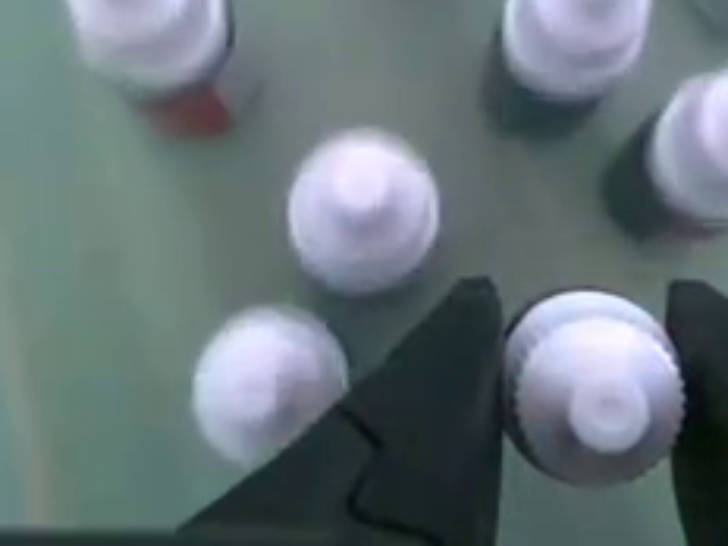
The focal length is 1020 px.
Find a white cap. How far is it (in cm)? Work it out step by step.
Position in the image: (271, 378)
Opposite edges: (206, 437), (319, 323)
Apparent size = √((319 - 206)² + (437 - 323)²) = 161 px
Real size ≈ 1.7 cm
Distance = focal length · real size / apparent size = 1020 · 1.7 / 161 = 10.8 cm
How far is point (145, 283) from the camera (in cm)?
14.5
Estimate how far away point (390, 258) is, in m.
0.114
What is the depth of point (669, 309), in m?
0.103
